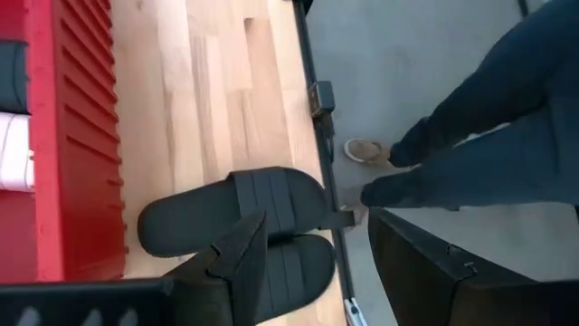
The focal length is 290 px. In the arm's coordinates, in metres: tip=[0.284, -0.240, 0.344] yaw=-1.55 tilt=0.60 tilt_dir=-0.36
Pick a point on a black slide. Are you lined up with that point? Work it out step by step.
Black slide: pixel (16, 104)
Where the gripper would land, going straight down: (243, 225)
Offset right in the image ≈ -0.282 m
Offset up in the image ≈ 0.143 m
Image right, in the arm's axes = (cos(yaw), sin(yaw)) = (cos(-1.55), sin(-1.55)) = (0.021, -1.000)
Image up, in the arm's axes = (-sin(yaw), cos(yaw)) = (1.000, 0.021)
Move = offset right × image right + offset up × image up = -0.282 × (0.021, -1.000) + 0.143 × (1.000, 0.021) = (0.137, 0.285) m
New position = tip + move = (0.284, -0.240) + (0.137, 0.285) = (0.421, 0.045) m
Length of the move = √(0.137² + 0.285²) = 0.316 m
Lined up (within 0.02 m)? 0.316 ≥ 0.02, so no
